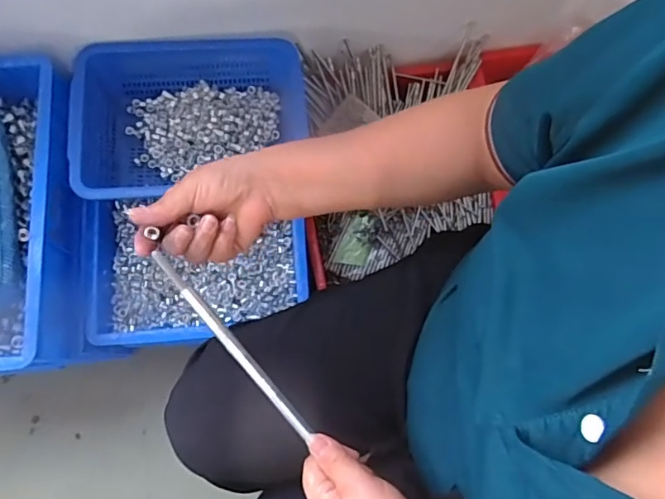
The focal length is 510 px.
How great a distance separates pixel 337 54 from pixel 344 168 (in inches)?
17.53

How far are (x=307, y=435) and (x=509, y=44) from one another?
745 millimetres

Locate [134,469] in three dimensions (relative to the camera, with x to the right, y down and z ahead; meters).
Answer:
(-0.328, 0.365, 0.847)

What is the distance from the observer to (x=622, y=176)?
215 millimetres

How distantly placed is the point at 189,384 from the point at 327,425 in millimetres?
142

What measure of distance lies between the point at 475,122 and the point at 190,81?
50.1 centimetres

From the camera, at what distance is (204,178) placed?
1.421 feet

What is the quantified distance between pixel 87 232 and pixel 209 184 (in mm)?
386

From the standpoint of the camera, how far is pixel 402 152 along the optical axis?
443mm

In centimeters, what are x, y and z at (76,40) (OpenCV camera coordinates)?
(-35.8, -29.2, 71.6)

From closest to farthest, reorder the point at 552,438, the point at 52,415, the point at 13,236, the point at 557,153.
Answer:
the point at 552,438 → the point at 557,153 → the point at 13,236 → the point at 52,415

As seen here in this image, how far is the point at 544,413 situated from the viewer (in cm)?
24.3

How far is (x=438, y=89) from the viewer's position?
862mm

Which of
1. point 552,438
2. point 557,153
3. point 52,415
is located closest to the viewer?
point 552,438

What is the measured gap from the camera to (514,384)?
25.9 cm

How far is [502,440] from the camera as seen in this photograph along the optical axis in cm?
26.4

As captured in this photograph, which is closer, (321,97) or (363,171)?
(363,171)

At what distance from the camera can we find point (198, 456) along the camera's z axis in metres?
0.48

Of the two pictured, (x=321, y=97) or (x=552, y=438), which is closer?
(x=552, y=438)

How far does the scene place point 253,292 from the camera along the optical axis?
0.74 m

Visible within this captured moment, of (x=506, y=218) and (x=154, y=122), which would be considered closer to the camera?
(x=506, y=218)

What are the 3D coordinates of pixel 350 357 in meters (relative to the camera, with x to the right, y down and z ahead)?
(0.018, 0.109, 0.517)

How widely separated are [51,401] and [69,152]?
1.563 ft
